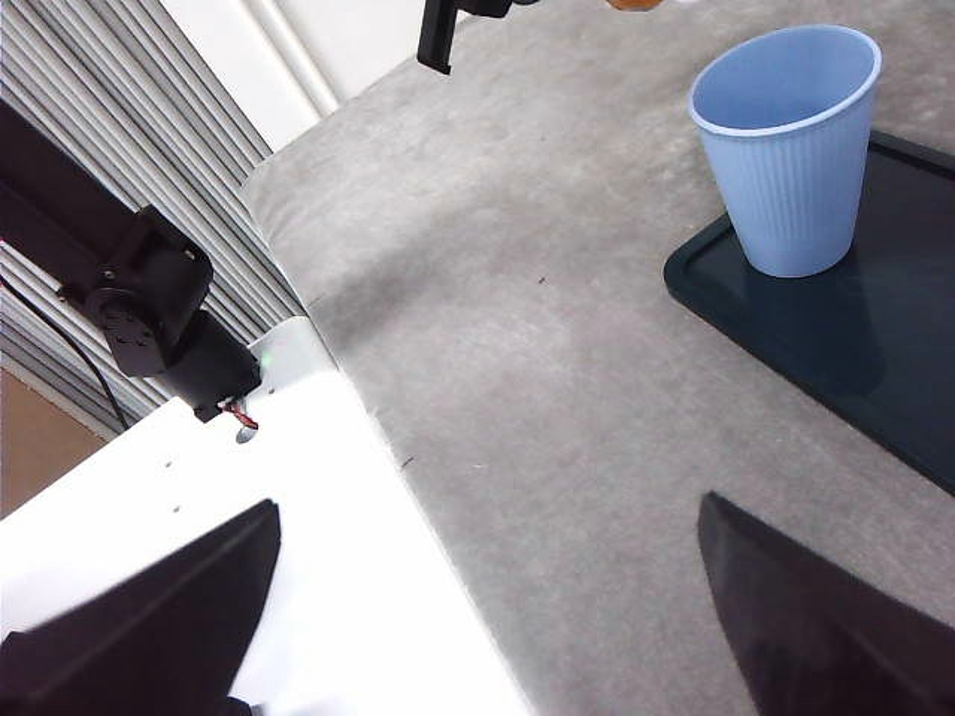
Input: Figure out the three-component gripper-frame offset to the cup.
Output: Go 15.1 cm to the right, 6.6 cm up and 27.1 cm forward.
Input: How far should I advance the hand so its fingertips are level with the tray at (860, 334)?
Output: About 21.1 cm, forward only.
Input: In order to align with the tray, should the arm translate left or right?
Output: Right, judging by the image.
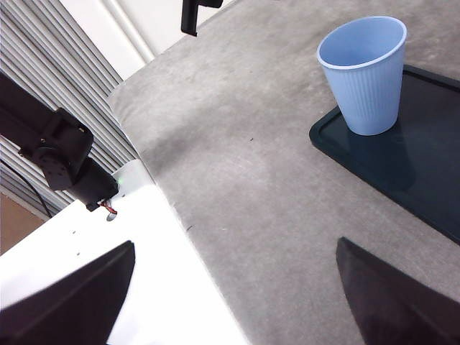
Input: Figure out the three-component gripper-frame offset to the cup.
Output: Go 13.7 cm to the right, 6.1 cm up and 27.7 cm forward.
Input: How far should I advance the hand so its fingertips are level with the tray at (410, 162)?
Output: About 21.2 cm, forward only.
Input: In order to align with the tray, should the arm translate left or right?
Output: Right, judging by the image.
